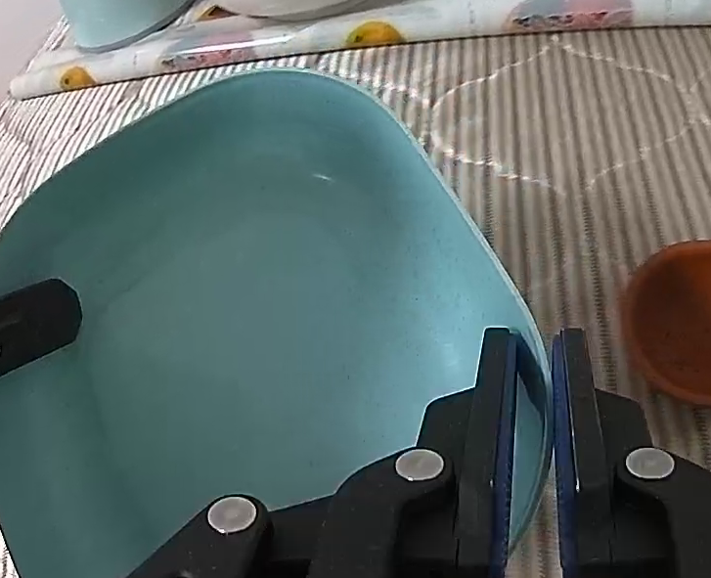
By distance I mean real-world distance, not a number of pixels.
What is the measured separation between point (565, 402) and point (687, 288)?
0.508 ft

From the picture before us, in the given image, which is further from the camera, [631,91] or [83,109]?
[83,109]

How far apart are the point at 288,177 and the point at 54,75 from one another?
36.2 cm

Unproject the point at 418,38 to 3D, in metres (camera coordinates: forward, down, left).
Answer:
(0.356, -0.157, -0.035)

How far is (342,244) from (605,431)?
111mm

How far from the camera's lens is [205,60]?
1.289 ft

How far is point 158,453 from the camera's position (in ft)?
0.576

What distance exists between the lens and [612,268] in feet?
0.815

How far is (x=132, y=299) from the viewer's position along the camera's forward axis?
184 mm

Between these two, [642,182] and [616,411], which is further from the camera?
[642,182]

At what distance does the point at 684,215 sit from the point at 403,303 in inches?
6.44

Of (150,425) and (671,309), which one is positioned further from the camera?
(671,309)

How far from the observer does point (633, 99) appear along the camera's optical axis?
297 millimetres

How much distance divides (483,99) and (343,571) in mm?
302

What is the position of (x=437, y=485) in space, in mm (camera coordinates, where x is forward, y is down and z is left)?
(80, 27, -10)

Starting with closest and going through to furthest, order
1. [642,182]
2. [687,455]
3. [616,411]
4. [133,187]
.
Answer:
[616,411], [133,187], [687,455], [642,182]

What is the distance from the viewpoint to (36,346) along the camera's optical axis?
15.5 cm

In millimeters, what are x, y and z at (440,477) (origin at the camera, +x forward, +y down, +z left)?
(81, 26, -11)

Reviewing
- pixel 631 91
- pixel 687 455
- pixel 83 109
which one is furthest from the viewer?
pixel 83 109

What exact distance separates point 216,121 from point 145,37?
1.113ft

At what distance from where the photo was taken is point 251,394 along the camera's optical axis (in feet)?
0.588

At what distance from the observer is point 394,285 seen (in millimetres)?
175

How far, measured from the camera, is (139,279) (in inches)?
7.21
